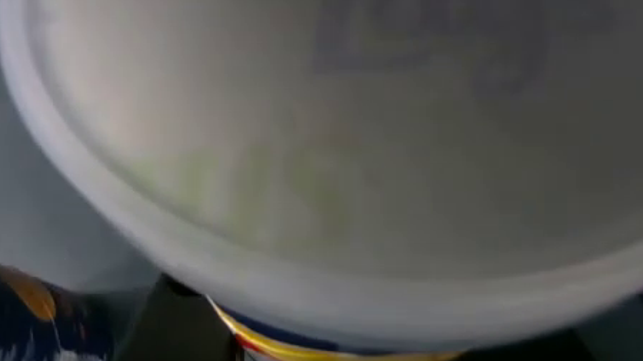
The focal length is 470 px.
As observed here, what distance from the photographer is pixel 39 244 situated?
0.881 ft

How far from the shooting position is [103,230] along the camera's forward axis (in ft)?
0.901

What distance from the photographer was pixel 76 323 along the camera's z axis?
0.657ft

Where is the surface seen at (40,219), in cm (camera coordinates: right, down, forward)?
(-17.3, 2.4, 27.5)

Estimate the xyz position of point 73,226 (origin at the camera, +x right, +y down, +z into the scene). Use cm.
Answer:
(-15.1, 2.8, 27.5)

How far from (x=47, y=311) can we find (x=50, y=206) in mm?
121

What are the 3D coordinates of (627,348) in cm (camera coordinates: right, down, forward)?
(16.7, 9.3, 26.9)

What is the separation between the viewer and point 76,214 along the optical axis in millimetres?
278

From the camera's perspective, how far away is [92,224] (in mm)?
276

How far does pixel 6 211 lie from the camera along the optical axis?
27.6 cm

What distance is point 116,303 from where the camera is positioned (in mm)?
257

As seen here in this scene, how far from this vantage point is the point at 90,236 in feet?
0.895

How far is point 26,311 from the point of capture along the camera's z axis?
16.5 cm
